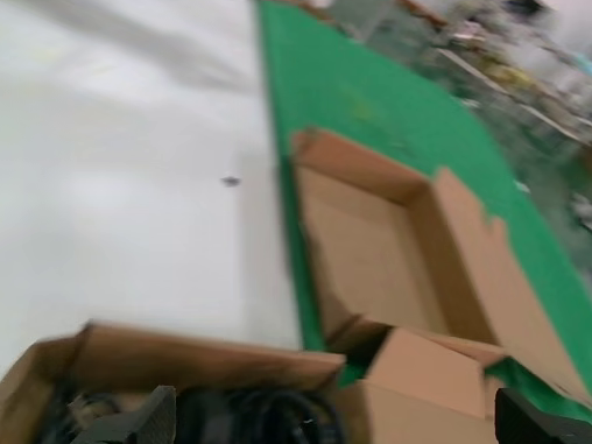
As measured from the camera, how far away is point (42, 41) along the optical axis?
17.70 inches

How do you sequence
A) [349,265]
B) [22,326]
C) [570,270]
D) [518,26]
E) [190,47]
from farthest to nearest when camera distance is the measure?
[518,26], [570,270], [190,47], [349,265], [22,326]

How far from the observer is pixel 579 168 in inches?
181.06

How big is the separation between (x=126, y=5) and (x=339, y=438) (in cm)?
55.8

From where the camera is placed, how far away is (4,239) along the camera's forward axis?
1.009 ft

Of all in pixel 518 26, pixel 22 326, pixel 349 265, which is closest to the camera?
pixel 22 326

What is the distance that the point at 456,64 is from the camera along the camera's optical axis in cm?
459.6

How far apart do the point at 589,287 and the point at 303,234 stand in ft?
7.051

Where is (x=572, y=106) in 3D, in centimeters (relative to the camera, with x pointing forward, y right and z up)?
(496.6, 307.7, 128.3)

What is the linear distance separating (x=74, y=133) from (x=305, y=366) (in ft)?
0.919

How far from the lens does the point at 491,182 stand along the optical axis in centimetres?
84.7

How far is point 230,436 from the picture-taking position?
0.261 m

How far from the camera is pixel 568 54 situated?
446.3 cm

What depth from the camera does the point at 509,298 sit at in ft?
1.949

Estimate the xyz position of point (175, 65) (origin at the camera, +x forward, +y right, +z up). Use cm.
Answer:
(55.0, -14.7, 19.0)

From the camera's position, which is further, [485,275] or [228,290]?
[485,275]

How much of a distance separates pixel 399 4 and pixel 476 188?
4.973 metres

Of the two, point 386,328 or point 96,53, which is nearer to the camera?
point 386,328

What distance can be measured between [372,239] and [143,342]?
32.4 cm

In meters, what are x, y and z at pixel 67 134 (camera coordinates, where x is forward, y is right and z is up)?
(0.393, -0.198, 0.076)

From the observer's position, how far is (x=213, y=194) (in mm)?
444

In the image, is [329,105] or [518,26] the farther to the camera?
[518,26]

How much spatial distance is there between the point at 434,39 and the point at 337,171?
15.805 ft
